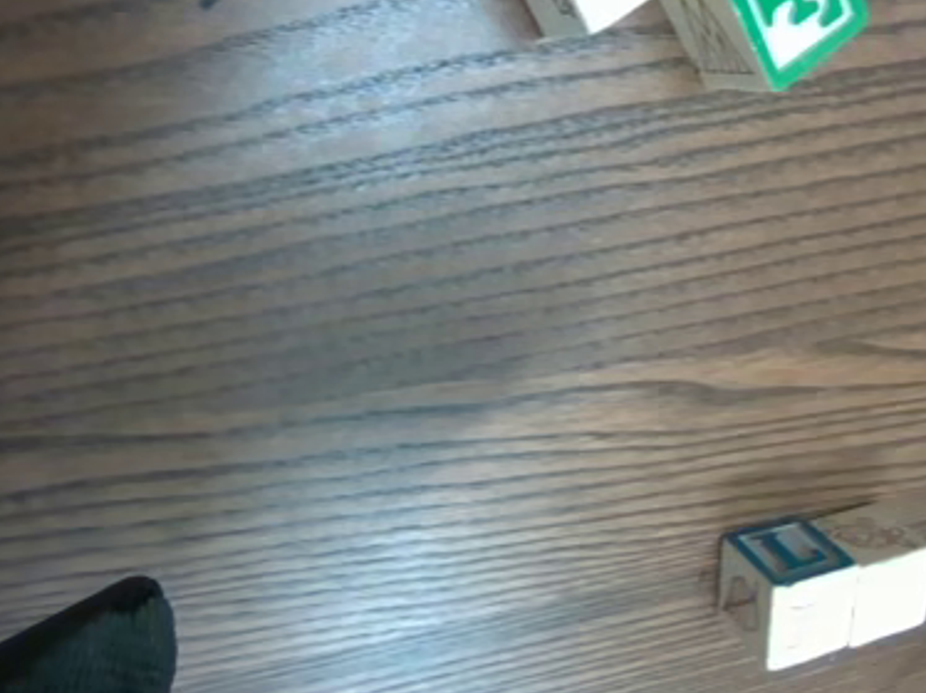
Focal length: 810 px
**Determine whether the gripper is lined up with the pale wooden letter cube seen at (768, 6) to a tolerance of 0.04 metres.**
no

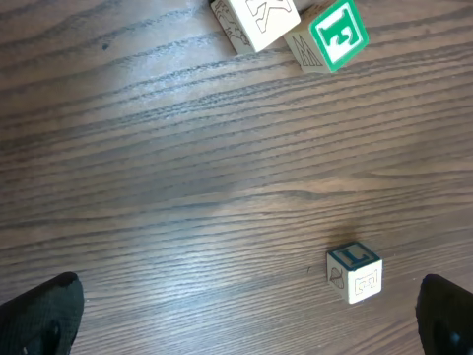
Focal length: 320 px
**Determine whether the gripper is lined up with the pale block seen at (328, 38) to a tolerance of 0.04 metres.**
no

